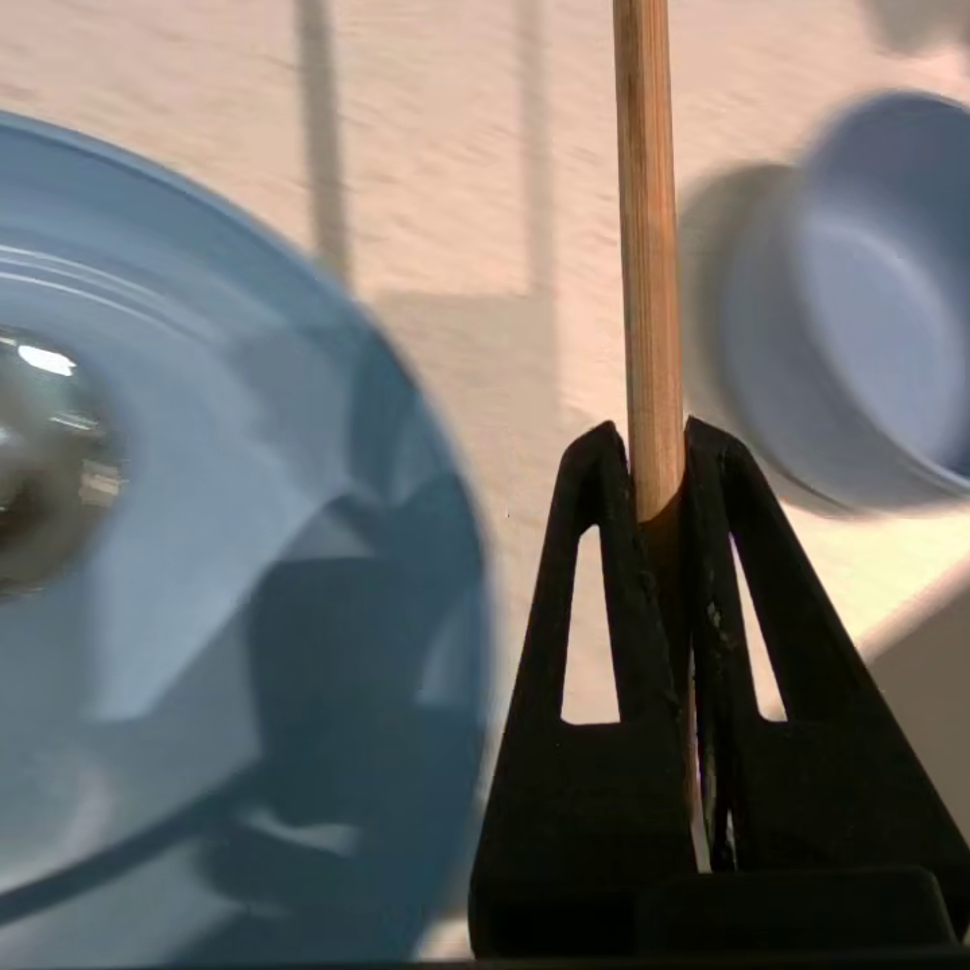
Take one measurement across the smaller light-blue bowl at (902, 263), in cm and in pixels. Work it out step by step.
Physical size ≈ 12.0 cm
Opposite edges: (884, 95), (930, 502)
Apparent size = √((930 - 884)² + (502 - 95)²) = 410 px
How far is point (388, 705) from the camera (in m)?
0.198
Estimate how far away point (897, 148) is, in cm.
27.4
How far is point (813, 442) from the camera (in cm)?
24.4
